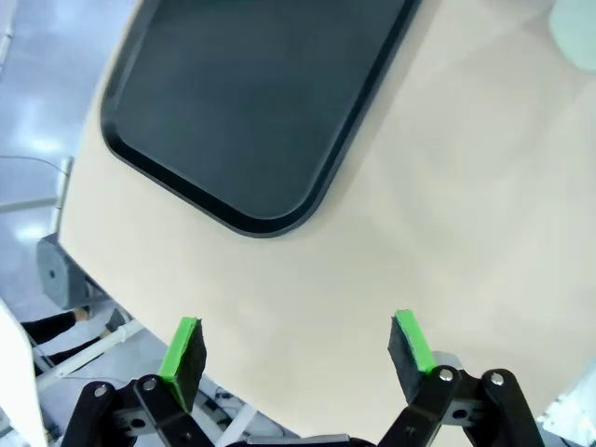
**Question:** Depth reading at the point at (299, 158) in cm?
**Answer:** Depth: 26.6 centimetres.

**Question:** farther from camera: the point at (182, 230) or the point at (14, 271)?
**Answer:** The point at (14, 271), it's more distant.

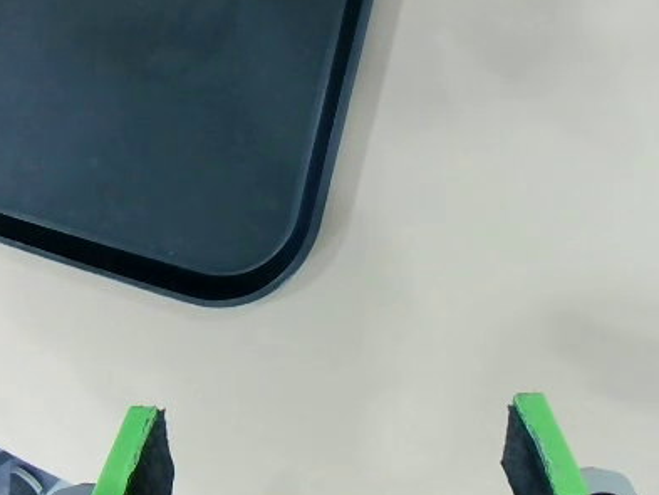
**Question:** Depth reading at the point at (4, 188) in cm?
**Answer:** Depth: 33.4 centimetres.

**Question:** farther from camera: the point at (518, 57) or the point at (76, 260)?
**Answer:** The point at (76, 260), it's more distant.

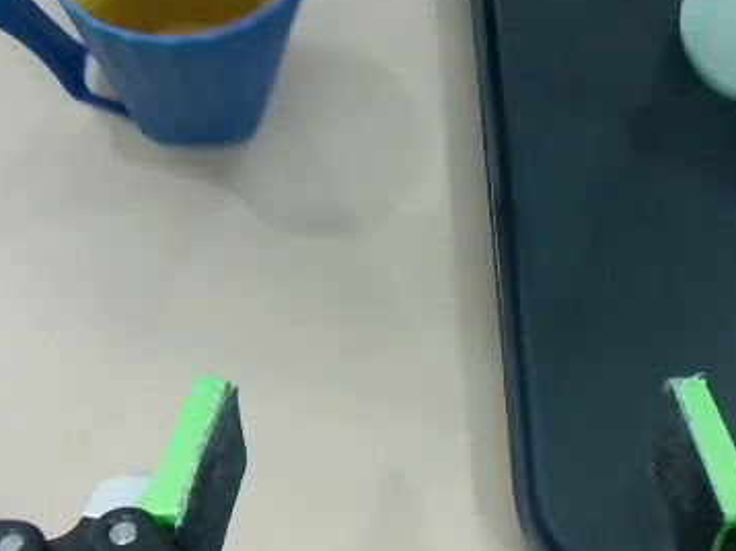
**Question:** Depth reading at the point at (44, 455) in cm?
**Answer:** Depth: 26.6 centimetres.

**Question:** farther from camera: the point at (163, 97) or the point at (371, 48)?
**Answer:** The point at (371, 48), it's more distant.

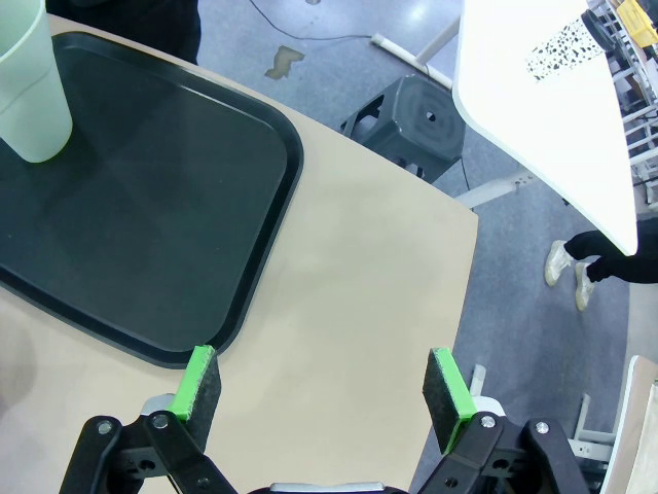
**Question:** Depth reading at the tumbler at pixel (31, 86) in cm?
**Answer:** Depth: 18.7 centimetres.

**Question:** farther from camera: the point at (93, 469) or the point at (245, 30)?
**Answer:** The point at (245, 30), it's more distant.

